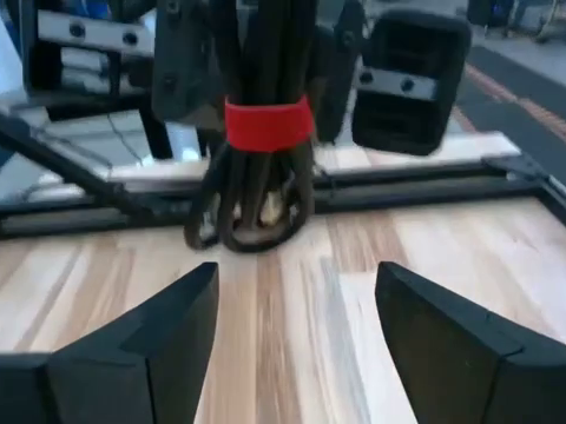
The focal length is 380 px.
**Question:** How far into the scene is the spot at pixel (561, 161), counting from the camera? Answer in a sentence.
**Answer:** It's roughly 2.1 m from the lens.

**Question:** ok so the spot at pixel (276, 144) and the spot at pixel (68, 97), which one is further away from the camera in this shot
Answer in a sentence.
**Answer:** I think the spot at pixel (68, 97).

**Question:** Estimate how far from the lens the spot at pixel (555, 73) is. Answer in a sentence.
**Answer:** It's 3.1 m away.

